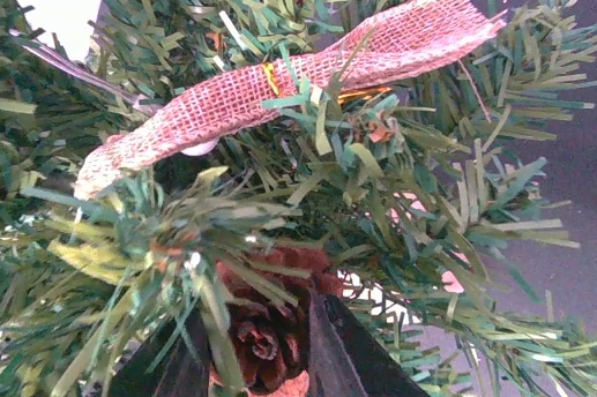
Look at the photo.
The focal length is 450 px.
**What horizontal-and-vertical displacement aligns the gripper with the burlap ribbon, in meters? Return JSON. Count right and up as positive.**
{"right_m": 0.04, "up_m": 0.05}

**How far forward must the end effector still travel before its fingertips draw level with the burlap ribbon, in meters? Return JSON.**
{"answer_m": 0.05}

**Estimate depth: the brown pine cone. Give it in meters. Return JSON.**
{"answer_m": 0.09}

